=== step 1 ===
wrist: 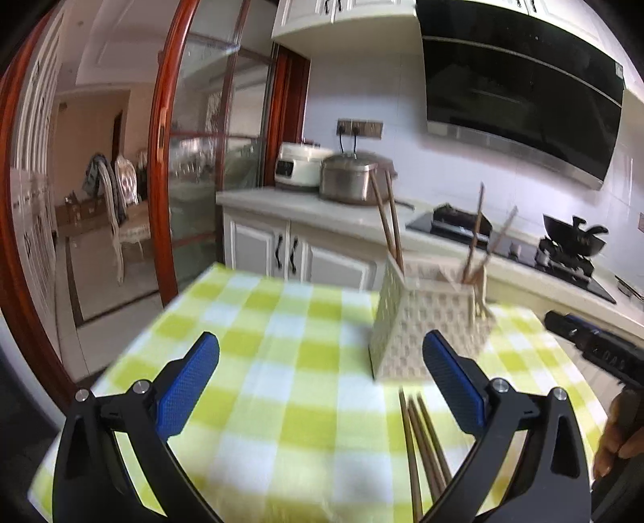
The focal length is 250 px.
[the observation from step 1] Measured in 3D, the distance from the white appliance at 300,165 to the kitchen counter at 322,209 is 359 mm.
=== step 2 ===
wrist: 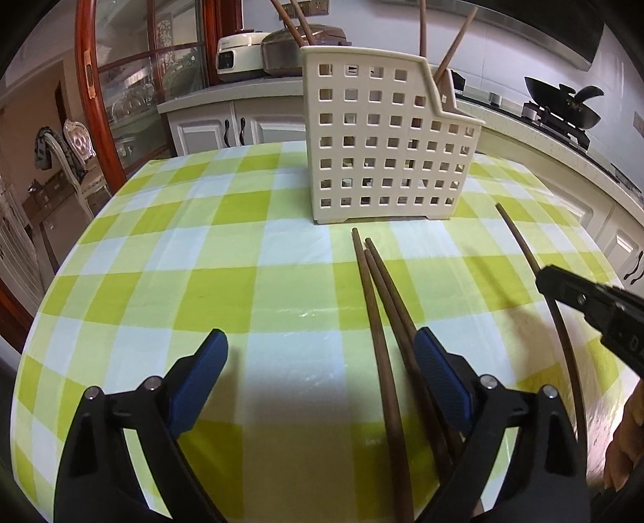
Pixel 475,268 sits 180 mm from the camera.
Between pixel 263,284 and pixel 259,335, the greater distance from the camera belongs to pixel 263,284.
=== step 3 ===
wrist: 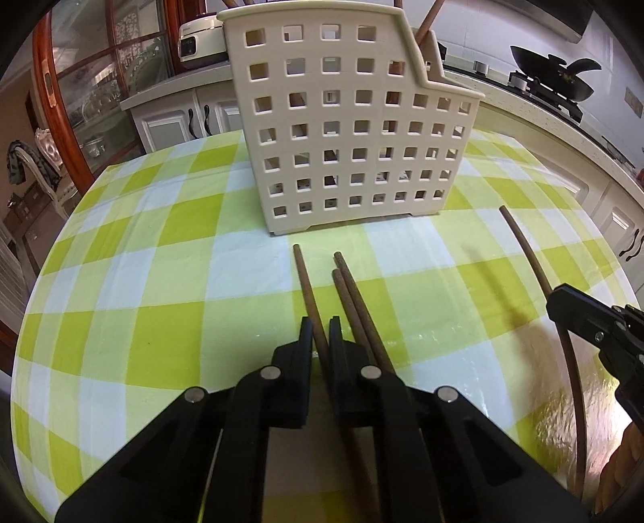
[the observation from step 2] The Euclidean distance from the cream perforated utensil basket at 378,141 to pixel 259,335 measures 157 mm.
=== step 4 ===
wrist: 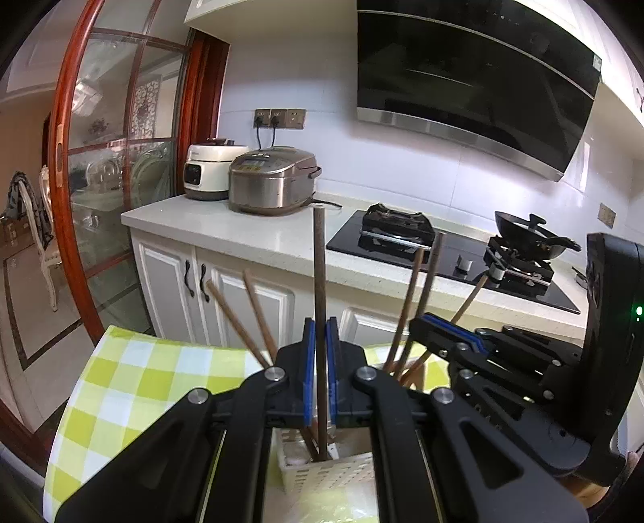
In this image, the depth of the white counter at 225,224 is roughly 658 mm.
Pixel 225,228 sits 636 mm from the camera.
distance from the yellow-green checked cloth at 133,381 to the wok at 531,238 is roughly 964 mm
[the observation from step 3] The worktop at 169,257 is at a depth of 167 mm.
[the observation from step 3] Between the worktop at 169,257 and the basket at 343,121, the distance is 155 mm.
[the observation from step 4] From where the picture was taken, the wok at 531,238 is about 525 mm away.
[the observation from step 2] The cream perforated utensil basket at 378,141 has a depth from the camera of 163 mm.
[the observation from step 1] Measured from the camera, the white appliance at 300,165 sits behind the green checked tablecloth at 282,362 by 719 mm.
